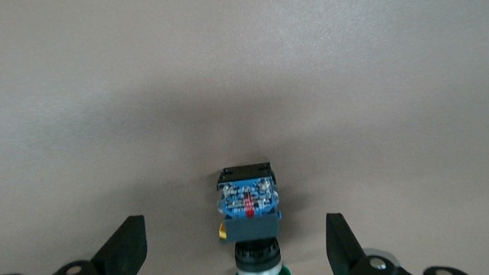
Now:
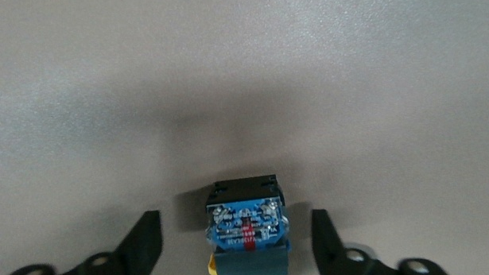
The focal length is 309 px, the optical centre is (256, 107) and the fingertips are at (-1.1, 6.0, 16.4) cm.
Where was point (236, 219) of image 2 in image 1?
[239, 194]
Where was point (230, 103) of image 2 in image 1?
[235, 108]
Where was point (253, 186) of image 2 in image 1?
[252, 170]
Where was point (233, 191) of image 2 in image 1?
[237, 173]
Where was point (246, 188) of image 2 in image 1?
[247, 172]
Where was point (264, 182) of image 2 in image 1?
[260, 167]
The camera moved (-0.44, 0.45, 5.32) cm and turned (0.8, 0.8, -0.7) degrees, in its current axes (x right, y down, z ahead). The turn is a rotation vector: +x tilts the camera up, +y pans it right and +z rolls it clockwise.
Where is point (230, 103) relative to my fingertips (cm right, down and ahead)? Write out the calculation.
Same point in image 1: (235, 108)
Lens distortion: small
Corrected for the turn = (235, 108) rotated by (-0.8, -0.8, 0.7) degrees = (231, 112)
Shift in y = 112 - 103 = 9 px, too small to triangulate
Depth by eye ≈ 15.2 cm
Right of the camera = (x - centre x) * depth / focal length = (230 - 256) * 15.2 / 309 = -1.3 cm
Down from the camera = (y - centre y) * depth / focal length = (103 - 107) * 15.2 / 309 = -0.2 cm
From the fingertips = (right, down, depth) - fingertips = (-1.3, -0.2, 15.2) - (-1.1, 6.0, 16.4) = (-0.2, -6.2, -1.2) cm
Between the fingers? no
